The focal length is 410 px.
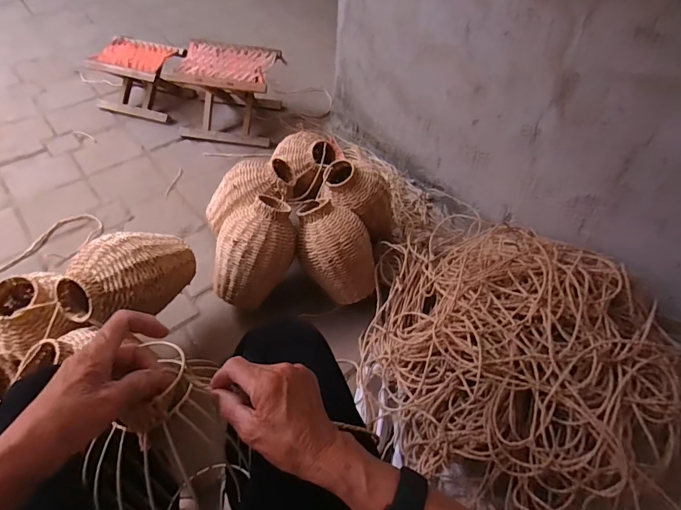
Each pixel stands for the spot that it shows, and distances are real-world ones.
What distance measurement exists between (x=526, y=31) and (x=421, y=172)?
21.69 inches

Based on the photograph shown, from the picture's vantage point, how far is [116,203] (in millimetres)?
1244

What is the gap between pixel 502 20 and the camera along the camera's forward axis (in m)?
0.911

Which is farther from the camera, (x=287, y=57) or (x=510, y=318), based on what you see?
(x=287, y=57)

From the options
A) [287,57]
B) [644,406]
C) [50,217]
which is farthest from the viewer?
[287,57]

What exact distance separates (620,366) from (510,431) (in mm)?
235

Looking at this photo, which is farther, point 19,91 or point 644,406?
point 19,91

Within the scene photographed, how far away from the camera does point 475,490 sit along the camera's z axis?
2.718 feet

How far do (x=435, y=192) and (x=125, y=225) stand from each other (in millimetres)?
965

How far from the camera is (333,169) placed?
1.058 metres

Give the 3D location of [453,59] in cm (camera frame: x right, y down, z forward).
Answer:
(28.9, -50.1, 104.2)

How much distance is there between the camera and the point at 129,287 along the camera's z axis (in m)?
0.716

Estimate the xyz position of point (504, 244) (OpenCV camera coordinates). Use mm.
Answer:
(386, -25, 963)

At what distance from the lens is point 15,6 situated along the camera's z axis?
6.737 feet

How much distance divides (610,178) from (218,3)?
2.254 m

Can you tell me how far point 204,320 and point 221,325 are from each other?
44 millimetres

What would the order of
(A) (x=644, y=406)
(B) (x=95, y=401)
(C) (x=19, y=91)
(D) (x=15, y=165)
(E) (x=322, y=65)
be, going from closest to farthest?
1. (B) (x=95, y=401)
2. (A) (x=644, y=406)
3. (D) (x=15, y=165)
4. (C) (x=19, y=91)
5. (E) (x=322, y=65)

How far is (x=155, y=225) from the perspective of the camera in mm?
1197

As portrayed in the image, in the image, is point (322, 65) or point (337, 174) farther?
point (322, 65)

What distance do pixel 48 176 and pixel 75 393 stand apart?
131.0 centimetres

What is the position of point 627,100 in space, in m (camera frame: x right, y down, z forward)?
(0.569, -0.307, 0.809)

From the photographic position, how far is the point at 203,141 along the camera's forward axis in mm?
1476

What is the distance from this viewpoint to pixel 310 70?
7.451 ft
